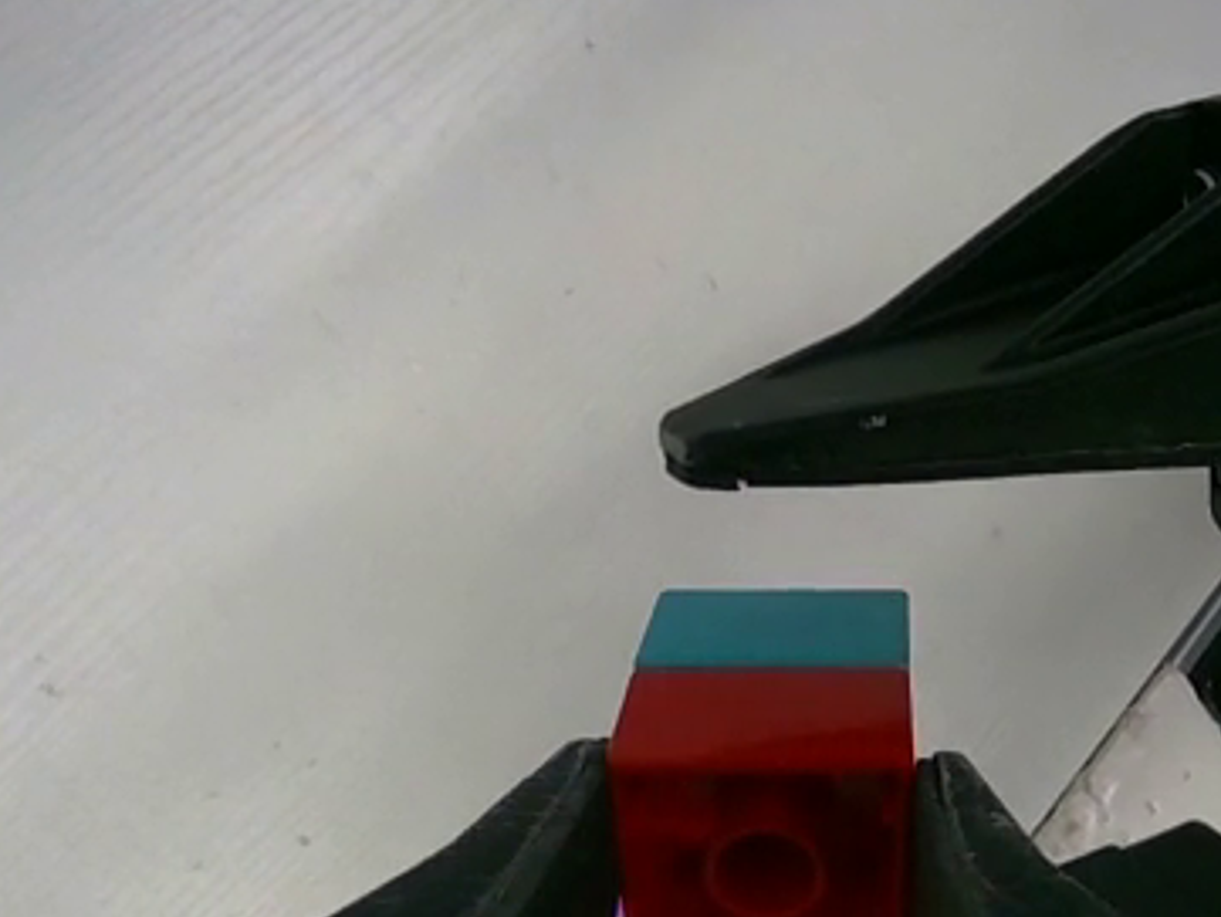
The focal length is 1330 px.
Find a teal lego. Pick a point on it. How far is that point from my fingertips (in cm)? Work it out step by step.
Where the fingertips would meet: at (752, 777), depth: about 14.9 cm
Teal lego: at (776, 631), depth: about 15.6 cm
Ahead = object depth - fingertip depth = 15.6 - 14.9 = 0.7 cm
Right of the fingertips: about 0.2 cm
Down from the fingertips: about -1.6 cm
Straight-line distance = sqrt(ahead^2 + right^2 + down^2) = sqrt(0.7^2 + 0.2^2 + (-1.6)^2) = 1.8 cm
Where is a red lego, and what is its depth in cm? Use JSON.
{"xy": [766, 884], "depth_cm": 14.1}
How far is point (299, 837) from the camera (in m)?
0.33
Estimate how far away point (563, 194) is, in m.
0.34
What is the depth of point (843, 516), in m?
0.40
